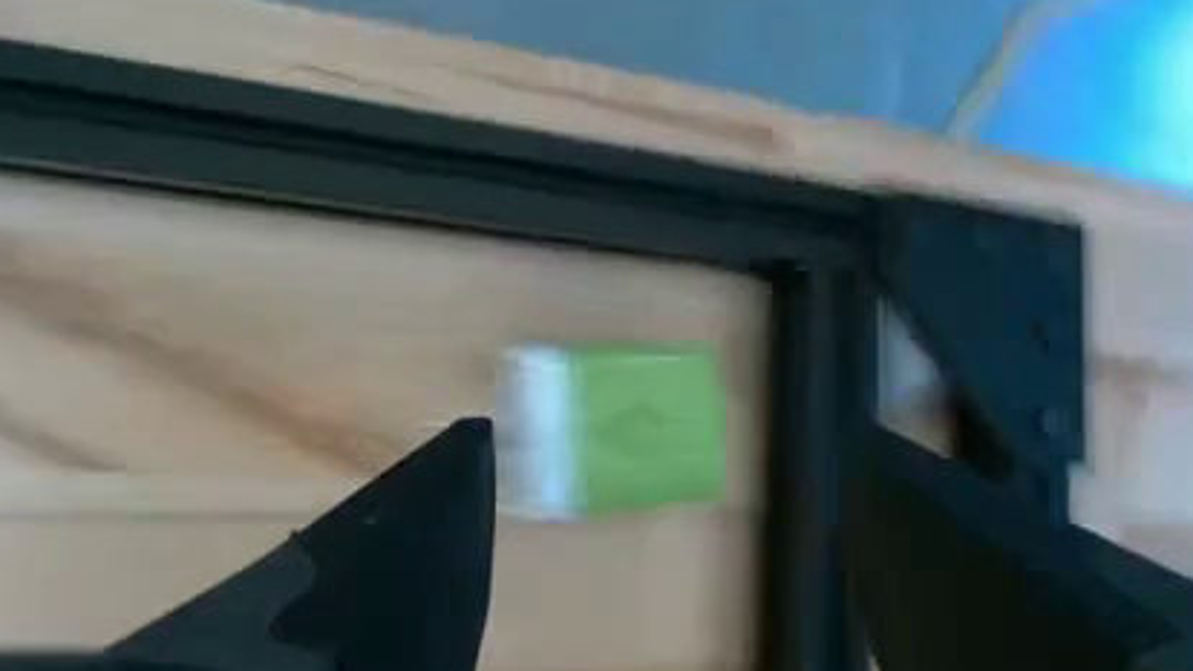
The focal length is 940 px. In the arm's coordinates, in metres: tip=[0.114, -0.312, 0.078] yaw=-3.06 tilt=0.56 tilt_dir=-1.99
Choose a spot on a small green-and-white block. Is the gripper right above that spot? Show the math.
Small green-and-white block: at (618, 427)
Where the gripper would land: (505, 440)
Offset right in the picture ~ 0.025 m
Offset up in the picture ~ 0.003 m
Picture right, in the arm's axes = (cos(yaw), sin(yaw)) = (cos(-3.06), sin(-3.06)) = (-0.997, -0.082)
Picture up, in the arm's axes = (-sin(yaw), cos(yaw)) = (0.082, -0.997)
Move = offset right * picture right + offset up * picture up = 0.025 * (-0.997, -0.082) + 0.003 * (0.082, -0.997) = (-0.025, -0.005) m
Goal = tip + move = (0.114, -0.312) + (-0.025, -0.005) = (0.089, -0.317) m
Distance to move = sqrt((-0.025)**2 + (-0.005)**2) = 0.025 m
Lined up (within 0.02 m)? 0.025 >= 0.02, so no
